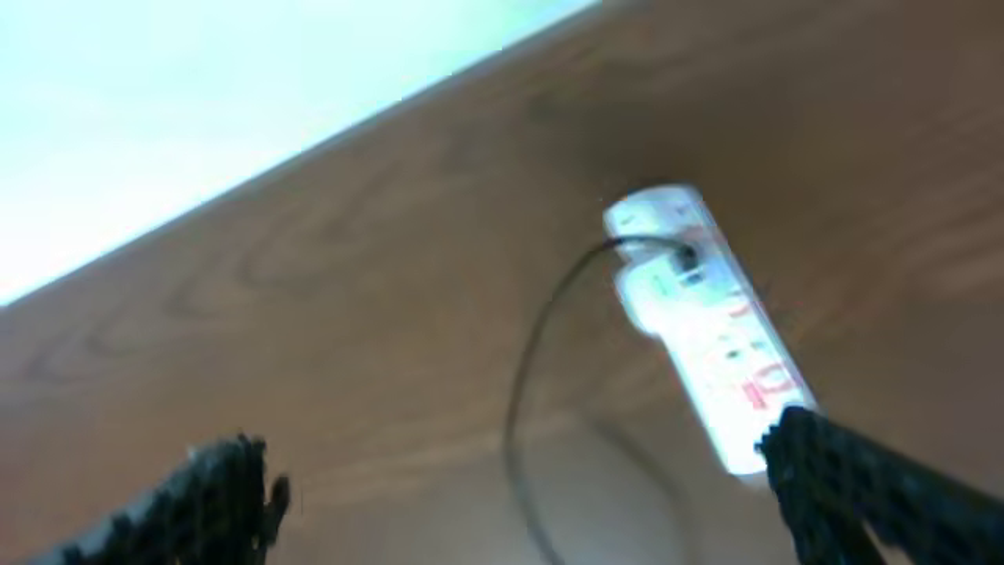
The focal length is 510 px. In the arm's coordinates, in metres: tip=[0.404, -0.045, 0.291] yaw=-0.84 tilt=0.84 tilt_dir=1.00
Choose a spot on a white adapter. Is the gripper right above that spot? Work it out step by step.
White adapter: pixel (687, 298)
Spot straight below the gripper: (619, 478)
Offset right in the image ≈ 0.057 m
Offset up in the image ≈ 0.109 m
Image right, in the arm's axes = (cos(yaw), sin(yaw)) = (cos(-0.84), sin(-0.84)) = (0.667, -0.745)
Image up, in the arm's axes = (-sin(yaw), cos(yaw)) = (0.745, 0.667)
Move = offset right × image right + offset up × image up = 0.057 × (0.667, -0.745) + 0.109 × (0.745, 0.667) = (0.119, 0.030) m
Target = tip + move = (0.404, -0.045) + (0.119, 0.030) = (0.523, -0.015) m
Distance to move = √(0.119² + 0.030²) = 0.123 m
Lined up (within 0.02 m)? 0.123 ≥ 0.02, so no
